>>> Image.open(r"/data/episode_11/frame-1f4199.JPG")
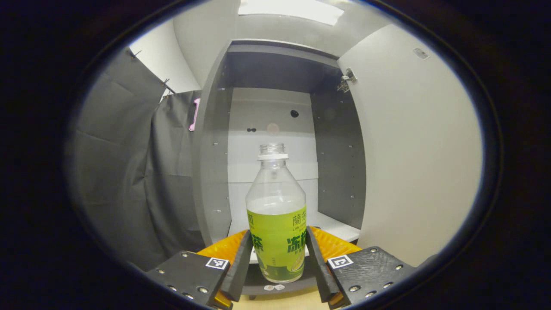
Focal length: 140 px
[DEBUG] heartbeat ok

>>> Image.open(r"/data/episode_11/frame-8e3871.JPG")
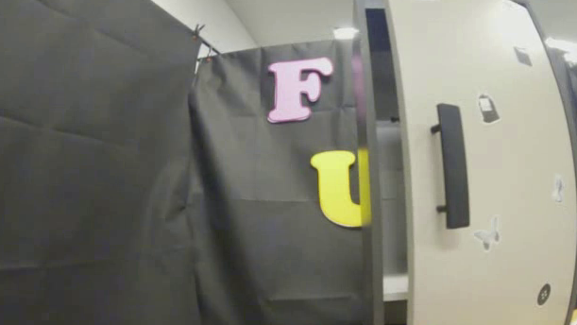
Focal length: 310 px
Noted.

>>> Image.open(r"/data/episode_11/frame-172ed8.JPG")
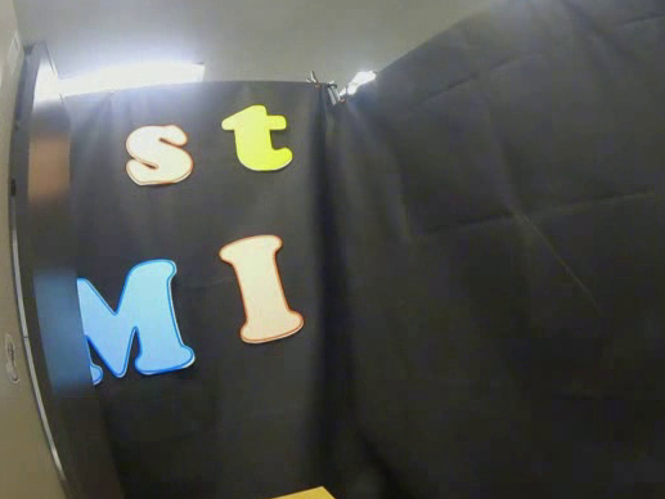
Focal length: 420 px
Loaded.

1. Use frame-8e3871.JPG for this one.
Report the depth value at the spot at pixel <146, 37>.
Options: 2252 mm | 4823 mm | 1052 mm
1052 mm
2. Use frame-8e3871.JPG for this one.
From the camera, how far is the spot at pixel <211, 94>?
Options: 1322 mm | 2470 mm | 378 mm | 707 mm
1322 mm
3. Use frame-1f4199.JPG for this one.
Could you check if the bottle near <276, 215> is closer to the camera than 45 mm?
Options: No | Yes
No
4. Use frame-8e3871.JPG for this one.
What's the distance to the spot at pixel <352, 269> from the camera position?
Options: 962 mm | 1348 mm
962 mm
